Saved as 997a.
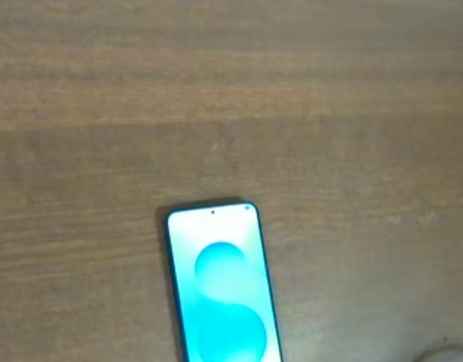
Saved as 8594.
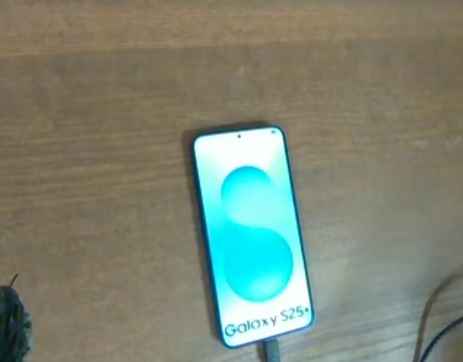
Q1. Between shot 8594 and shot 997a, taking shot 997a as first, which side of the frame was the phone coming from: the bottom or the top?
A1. the bottom

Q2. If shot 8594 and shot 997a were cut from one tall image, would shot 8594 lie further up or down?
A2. down

